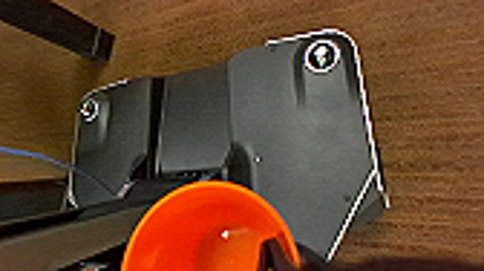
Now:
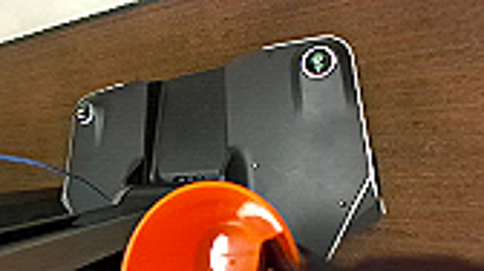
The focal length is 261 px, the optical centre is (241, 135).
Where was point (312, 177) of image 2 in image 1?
[315, 171]
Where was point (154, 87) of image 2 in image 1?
[157, 84]
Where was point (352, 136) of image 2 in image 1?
[355, 130]
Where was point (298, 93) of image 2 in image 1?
[300, 87]
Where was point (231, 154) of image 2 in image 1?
[234, 149]
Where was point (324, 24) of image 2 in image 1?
[327, 19]
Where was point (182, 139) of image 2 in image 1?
[186, 135]
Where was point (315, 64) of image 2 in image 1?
[318, 59]
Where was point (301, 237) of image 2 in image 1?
[303, 233]
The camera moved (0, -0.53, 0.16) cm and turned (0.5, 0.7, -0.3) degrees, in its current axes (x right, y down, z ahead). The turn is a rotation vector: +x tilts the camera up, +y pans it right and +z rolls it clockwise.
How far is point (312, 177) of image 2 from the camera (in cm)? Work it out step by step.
Match in image 1: (315, 171)
Lens distortion: small
Without the rotation = (315, 171) rotated by (-0.5, -0.7, 0.3) degrees = (311, 174)
Parallax in y = 174 − 177 = -3 px, too small to triangulate
Estimated depth ≈ 40.7 cm
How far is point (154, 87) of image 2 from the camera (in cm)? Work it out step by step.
Match in image 1: (157, 84)
Lens distortion: small
Without the rotation = (157, 84) rotated by (-0.5, -0.7, 0.3) degrees = (154, 86)
Parallax in y = 86 − 87 = -1 px, too small to triangulate
Estimated depth ≈ 59.5 cm
